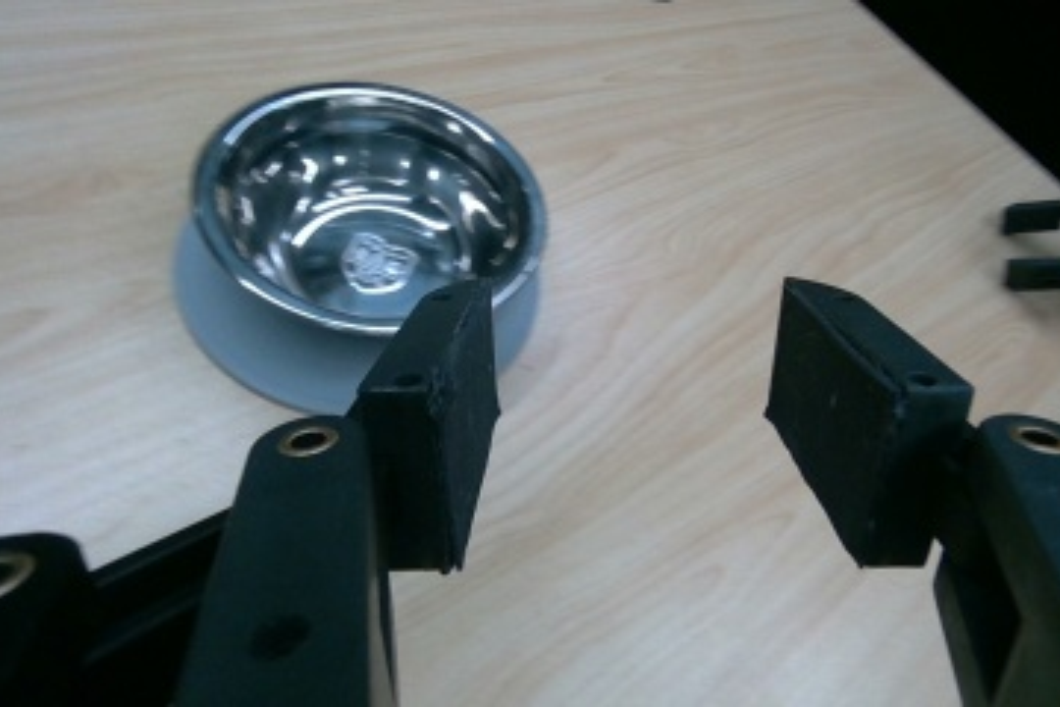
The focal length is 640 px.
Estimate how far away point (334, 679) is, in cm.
4.6
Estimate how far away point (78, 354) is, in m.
0.240
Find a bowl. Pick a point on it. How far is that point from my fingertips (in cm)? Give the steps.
Where the fingertips would meet: pixel (626, 326), depth: about 10.8 cm
Bowl: pixel (369, 201), depth: about 31.0 cm
Forward = object depth - fingertip depth = 31.0 - 10.8 = 20.2 cm
Right of the fingertips: about -11.6 cm
Down from the fingertips: about -6.9 cm
Straight-line distance = sqrt(forward^2 + right^2 + down^2) = sqrt(20.2^2 + (-11.6)^2 + (-6.9)^2) = 24.3 cm
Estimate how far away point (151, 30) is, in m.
0.335
